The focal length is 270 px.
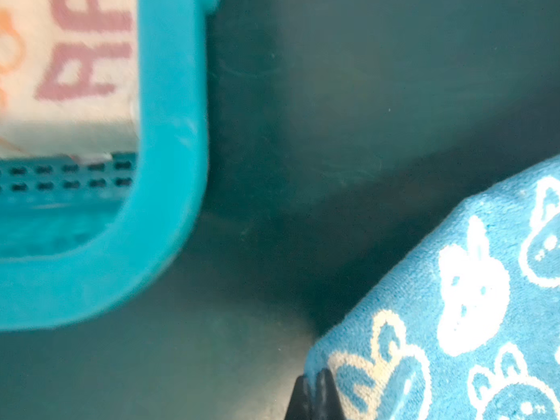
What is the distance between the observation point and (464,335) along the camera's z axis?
0.383 ft

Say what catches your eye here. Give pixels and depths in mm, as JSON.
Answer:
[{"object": "teal basket", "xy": [172, 132], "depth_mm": 62}]

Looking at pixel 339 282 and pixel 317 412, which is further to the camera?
pixel 339 282

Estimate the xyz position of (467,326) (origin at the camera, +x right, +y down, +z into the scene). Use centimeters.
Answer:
(9.0, 5.2, 11.7)

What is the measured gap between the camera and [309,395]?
0.082m

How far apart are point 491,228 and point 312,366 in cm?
9.8

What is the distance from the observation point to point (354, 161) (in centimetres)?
15.6

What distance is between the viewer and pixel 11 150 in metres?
0.158

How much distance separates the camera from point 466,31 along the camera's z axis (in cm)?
15.3

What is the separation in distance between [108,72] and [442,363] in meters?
0.213

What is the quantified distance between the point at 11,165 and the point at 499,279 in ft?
0.887

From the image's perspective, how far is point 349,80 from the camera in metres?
0.160

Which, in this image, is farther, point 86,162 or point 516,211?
point 86,162

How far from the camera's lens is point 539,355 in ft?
0.388

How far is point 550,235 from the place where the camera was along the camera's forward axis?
112 millimetres

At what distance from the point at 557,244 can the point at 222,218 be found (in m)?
0.173

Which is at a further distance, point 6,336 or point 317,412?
point 6,336

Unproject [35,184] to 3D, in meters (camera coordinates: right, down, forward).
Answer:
(-0.139, -0.013, 0.174)
